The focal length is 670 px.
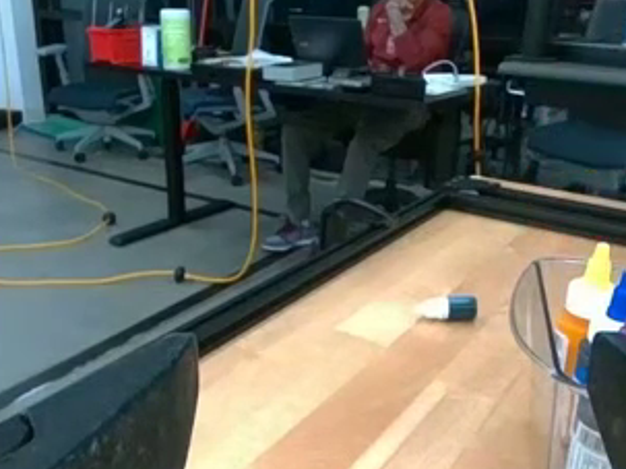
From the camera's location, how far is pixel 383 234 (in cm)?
69.7

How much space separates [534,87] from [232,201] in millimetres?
2572

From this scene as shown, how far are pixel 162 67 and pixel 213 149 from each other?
1.51 metres

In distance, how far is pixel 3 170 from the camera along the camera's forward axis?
405.6 cm

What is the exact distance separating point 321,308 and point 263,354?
0.288ft

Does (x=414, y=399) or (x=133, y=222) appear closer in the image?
(x=414, y=399)

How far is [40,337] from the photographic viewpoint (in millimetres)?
2229

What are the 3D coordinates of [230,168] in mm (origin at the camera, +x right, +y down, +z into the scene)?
(-456, -367, 3762)

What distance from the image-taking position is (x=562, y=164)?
228.9 centimetres

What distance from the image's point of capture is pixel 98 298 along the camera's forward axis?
2.53m

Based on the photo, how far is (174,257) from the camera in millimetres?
2927

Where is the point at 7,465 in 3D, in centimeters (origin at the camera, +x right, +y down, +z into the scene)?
(-2.9, 2.2, 6.3)

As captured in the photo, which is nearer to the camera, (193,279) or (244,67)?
(244,67)

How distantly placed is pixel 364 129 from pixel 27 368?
1355mm

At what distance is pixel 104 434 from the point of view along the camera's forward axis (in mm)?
73

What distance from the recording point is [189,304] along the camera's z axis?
2.49m

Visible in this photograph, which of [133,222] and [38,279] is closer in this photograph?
[38,279]
